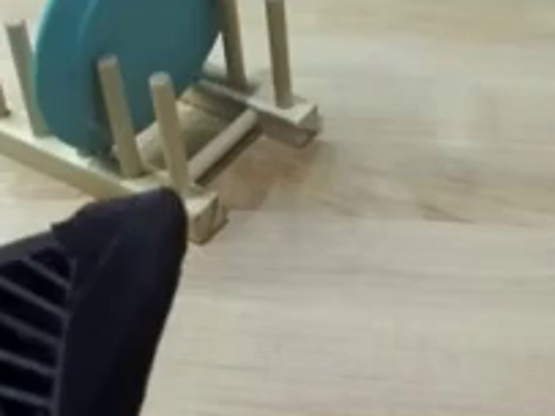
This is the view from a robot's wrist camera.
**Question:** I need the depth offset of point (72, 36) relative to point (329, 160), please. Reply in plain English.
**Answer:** -7.3 centimeters, approximately.

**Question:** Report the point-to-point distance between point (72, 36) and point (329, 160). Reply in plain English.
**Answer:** 12.4 centimeters

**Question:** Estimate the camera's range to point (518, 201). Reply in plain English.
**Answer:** 40.1 centimeters or so.

